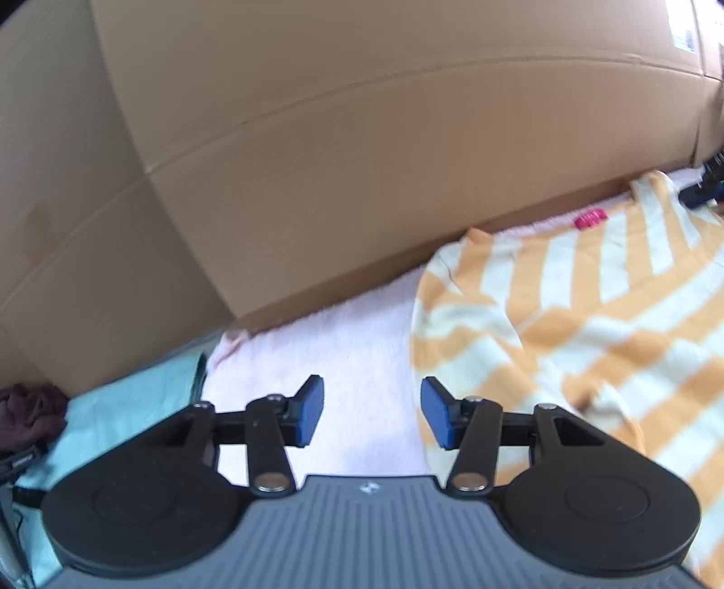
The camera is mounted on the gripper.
the spot at x=576, y=303 distance to camera: 21.6 centimetres
the spot at x=411, y=21 / the spot at x=273, y=116 distance: 11.3 centimetres
far object the spot at x=428, y=174 vs the spot at x=411, y=21: the spot at x=428, y=174
estimated depth of the spot at x=273, y=116: 18.2 centimetres
